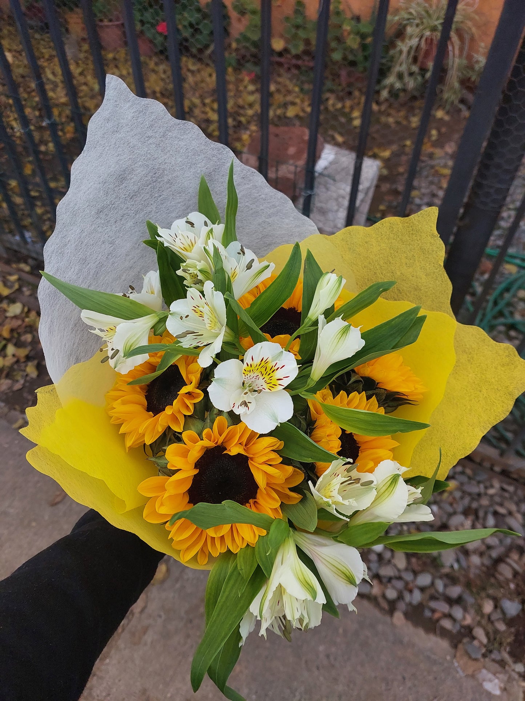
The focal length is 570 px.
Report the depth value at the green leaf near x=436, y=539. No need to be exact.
378 millimeters, roughly.

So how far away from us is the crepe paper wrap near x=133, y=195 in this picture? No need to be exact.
I'd estimate 448 millimeters.

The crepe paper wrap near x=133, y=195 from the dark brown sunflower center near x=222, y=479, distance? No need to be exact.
They're about 228 millimeters apart.

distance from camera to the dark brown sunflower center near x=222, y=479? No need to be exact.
Approximately 401 millimeters.

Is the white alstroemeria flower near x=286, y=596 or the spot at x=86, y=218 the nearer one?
The white alstroemeria flower near x=286, y=596 is nearer.

